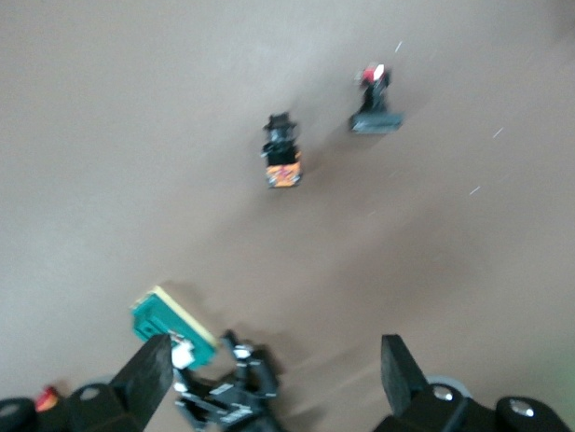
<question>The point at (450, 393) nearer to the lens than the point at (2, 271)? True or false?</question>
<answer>True</answer>
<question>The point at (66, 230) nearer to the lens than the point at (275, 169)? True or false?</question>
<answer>False</answer>
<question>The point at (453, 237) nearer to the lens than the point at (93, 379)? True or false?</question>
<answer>True</answer>
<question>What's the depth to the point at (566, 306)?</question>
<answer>0.464 meters</answer>
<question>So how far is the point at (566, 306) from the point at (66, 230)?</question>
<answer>0.654 meters</answer>
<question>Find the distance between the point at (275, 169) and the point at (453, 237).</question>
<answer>0.234 meters</answer>
